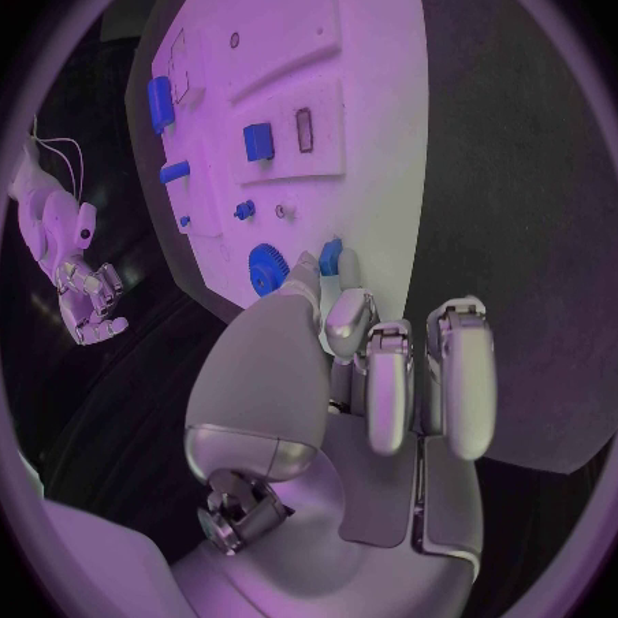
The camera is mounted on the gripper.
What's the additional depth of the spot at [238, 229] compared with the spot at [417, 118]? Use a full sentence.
Taking the spot at [417, 118] as the reference, the spot at [238, 229] is farther away by 14.1 centimetres.

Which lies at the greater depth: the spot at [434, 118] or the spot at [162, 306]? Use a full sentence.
Of the spot at [434, 118] and the spot at [162, 306], the one sitting further away is the spot at [162, 306].

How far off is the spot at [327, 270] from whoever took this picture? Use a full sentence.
Relative to the camera, the spot at [327, 270] sits at a depth of 13.6 centimetres.

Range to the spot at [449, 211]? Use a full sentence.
By my estimate, the spot at [449, 211] is 9.0 centimetres from the camera.

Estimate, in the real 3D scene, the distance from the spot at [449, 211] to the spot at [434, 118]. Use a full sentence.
The estimated distance from the spot at [434, 118] to the spot at [449, 211] is 4.7 centimetres.

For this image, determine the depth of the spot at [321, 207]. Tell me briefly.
The spot at [321, 207] sits 14.0 centimetres from the camera.

